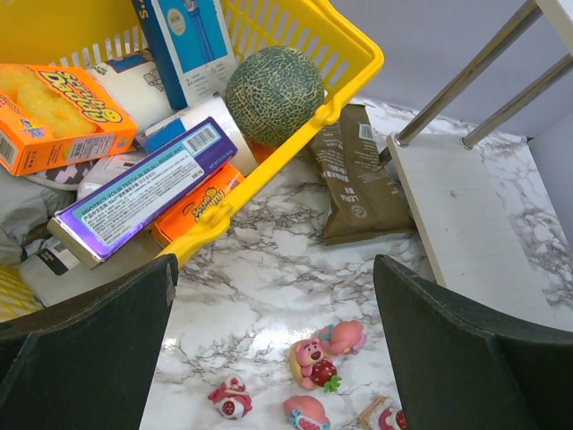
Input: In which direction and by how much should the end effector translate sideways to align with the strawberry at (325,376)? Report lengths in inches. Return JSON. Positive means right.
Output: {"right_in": 2.0}
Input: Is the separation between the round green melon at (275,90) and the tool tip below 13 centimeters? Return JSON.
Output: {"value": false}
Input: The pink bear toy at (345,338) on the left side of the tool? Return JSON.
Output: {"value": false}
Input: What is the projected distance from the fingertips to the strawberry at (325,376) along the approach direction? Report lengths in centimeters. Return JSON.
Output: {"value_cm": 4.2}
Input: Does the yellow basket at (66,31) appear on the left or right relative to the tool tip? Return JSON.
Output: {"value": "left"}
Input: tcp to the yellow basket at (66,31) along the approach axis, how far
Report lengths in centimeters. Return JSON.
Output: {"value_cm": 33.6}
